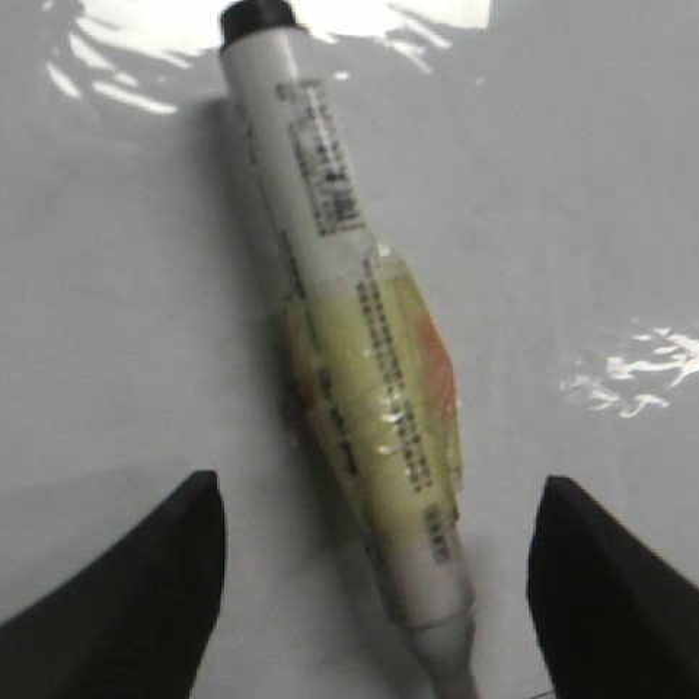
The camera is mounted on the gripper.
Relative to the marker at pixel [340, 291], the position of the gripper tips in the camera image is lower.
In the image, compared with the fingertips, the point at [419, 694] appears lower.
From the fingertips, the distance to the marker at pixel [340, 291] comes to 3.9 cm.
